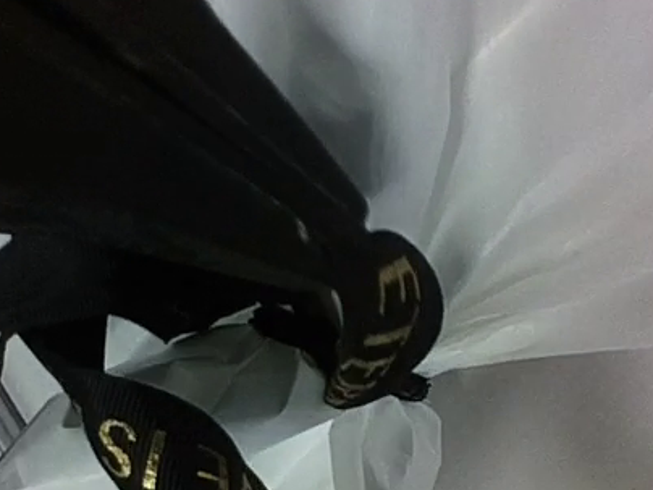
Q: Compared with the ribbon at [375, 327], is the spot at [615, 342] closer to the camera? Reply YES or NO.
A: NO
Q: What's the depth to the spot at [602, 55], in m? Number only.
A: 0.161
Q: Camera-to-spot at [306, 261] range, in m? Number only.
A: 0.066
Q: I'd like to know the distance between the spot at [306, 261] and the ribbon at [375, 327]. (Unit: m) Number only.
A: 0.017
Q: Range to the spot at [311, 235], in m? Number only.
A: 0.067
